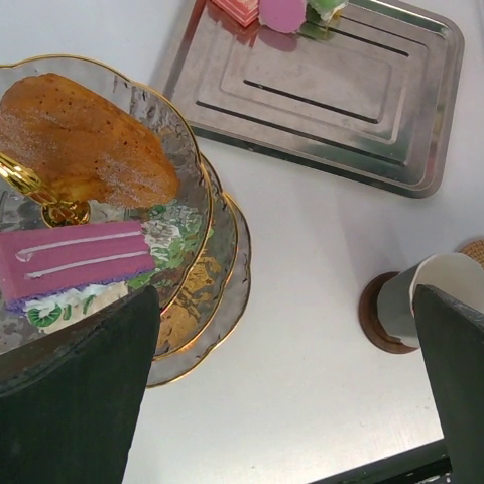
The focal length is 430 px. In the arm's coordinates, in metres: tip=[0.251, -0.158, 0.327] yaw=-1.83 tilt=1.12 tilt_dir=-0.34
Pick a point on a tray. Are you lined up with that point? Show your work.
Tray: pixel (329, 98)
Spot straight below the gripper: (240, 329)
Gap right in the picture: about 0.102 m
Gap up in the picture: about 0.274 m
Picture right, in the arm's axes = (cos(yaw), sin(yaw)) = (cos(-1.83), sin(-1.83)) = (-0.256, -0.967)
Picture up, in the arm's axes = (-sin(yaw), cos(yaw)) = (0.967, -0.256)
Move = gap right * picture right + gap up * picture up = 0.102 * (-0.256, -0.967) + 0.274 * (0.967, -0.256) = (0.239, -0.169) m
New position = tip + move = (0.251, -0.158) + (0.239, -0.169) = (0.490, -0.327) m
Distance to move = sqrt(0.239^2 + (-0.169)^2) = 0.293 m
Lined up (within 0.02 m)? 0.293 >= 0.02, so no
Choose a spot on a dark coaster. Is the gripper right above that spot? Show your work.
Dark coaster: pixel (388, 343)
Spot straight below the gripper: (240, 329)
Gap right in the picture: about 0.160 m
Gap up in the picture: about -0.015 m
Picture right, in the arm's axes = (cos(yaw), sin(yaw)) = (cos(-1.83), sin(-1.83)) = (-0.256, -0.967)
Picture up, in the arm's axes = (-sin(yaw), cos(yaw)) = (0.967, -0.256)
Move = gap right * picture right + gap up * picture up = 0.160 * (-0.256, -0.967) + (-0.015) * (0.967, -0.256) = (-0.055, -0.151) m
New position = tip + move = (0.251, -0.158) + (-0.055, -0.151) = (0.196, -0.309) m
Distance to move = sqrt((-0.055)^2 + (-0.151)^2) = 0.161 m
Lined up (within 0.02 m)? 0.161 >= 0.02, so no
